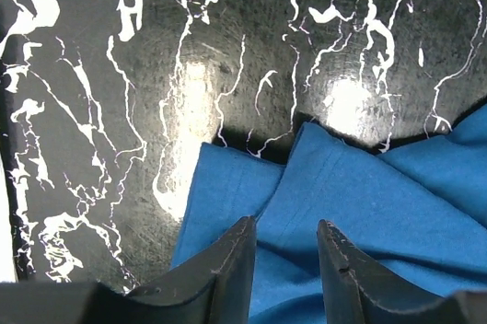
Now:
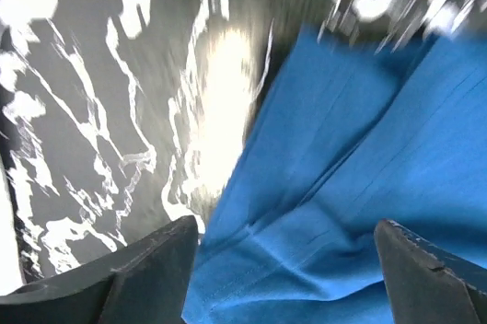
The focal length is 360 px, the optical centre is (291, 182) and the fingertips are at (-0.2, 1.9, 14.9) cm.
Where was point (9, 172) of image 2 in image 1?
[10, 171]
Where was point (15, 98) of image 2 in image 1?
[23, 105]
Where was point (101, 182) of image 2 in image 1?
[98, 176]
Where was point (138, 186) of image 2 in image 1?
[129, 174]
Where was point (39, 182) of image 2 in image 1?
[36, 177]
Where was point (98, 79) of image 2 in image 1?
[96, 81]
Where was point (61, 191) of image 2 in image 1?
[56, 184]
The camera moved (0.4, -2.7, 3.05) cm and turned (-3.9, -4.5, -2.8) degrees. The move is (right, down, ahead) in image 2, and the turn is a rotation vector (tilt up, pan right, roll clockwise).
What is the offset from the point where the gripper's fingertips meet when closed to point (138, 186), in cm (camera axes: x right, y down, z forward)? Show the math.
In image 1: (129, 174)
Lens distortion: small
Corrected for the turn = (129, 174) rotated by (3.9, 4.5, 2.8) degrees = (162, 143)
Shift in y = 143 - 186 = -43 px
Pixels from centre = 143 - 182 = -39 px
Depth = (focal length × move down - pixels from centre × move ahead) / shift = (360 × (-2.7) - (-39) × 3.05) / (-43) = (-972 - (-118.95)) / (-43) = -853.05 / (-43) = 19.8 cm
Right of the camera = (x - centre x) × depth / focal length = (138 - 291) × 19.8 / 360 = -8.4 cm
Down from the camera = (y - centre y) × depth / focal length = (186 - 182) × 19.8 / 360 = 0.2 cm
Offset = (right, down, depth) - fingertips = (-8.4, 0.2, 19.8) - (-0.2, 1.9, 14.9) = (-8.2, -1.7, 4.9) cm
Between the fingers? no
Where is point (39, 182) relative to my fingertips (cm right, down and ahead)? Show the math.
In image 1: (36, 177)
Lens distortion: small
Corrected for the turn = (36, 177) rotated by (3.9, 4.5, 2.8) degrees = (76, 142)
Shift in y = 142 - 182 = -40 px
Pixels from centre = 142 - 182 = -40 px
Depth = (focal length × move down - pixels from centre × move ahead) / shift = (360 × (-2.7) - (-40) × 3.05) / (-40) = (-972 - (-122)) / (-40) = -850 / (-40) = 21.2 cm
Right of the camera ≈ -15.1 cm
Down from the camera ≈ 0.0 cm
Offset = (right, down, depth) - fingertips = (-15.1, 0.0, 21.2) - (-0.2, 1.9, 14.9) = (-14.9, -1.9, 6.3) cm
Between the fingers? no
